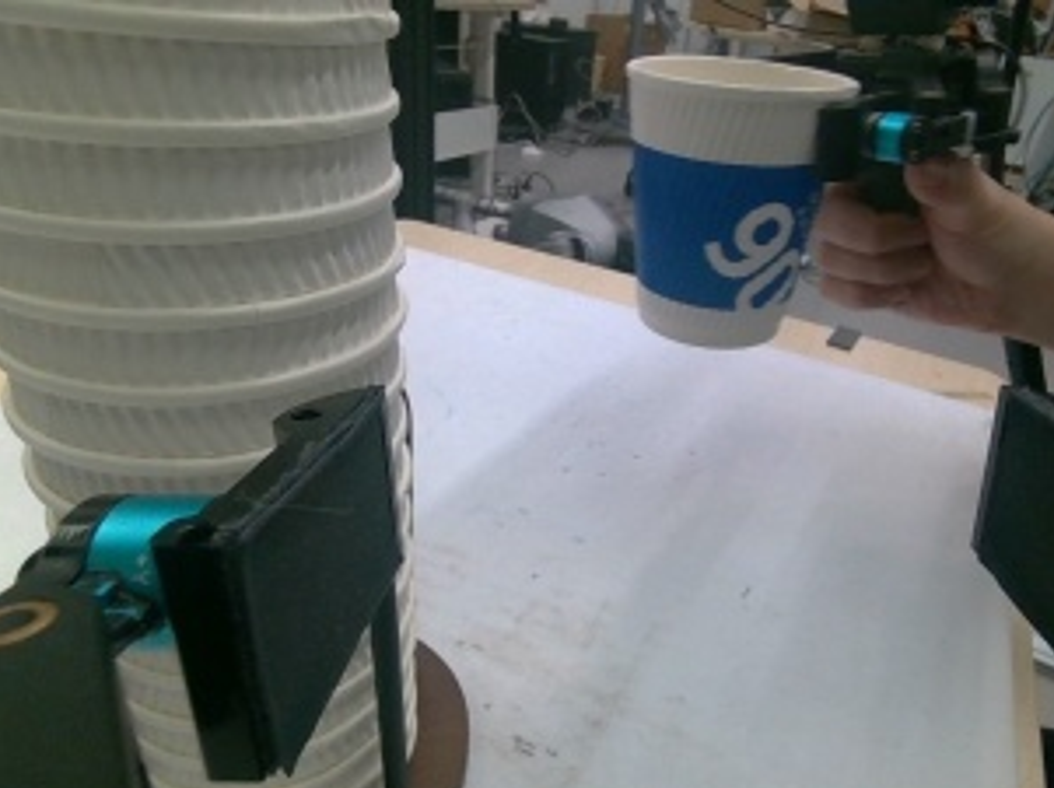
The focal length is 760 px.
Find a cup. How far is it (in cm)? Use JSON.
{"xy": [719, 110], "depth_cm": 23.6}
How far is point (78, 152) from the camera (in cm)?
11.0
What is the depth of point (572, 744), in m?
0.262
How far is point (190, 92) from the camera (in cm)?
11.0
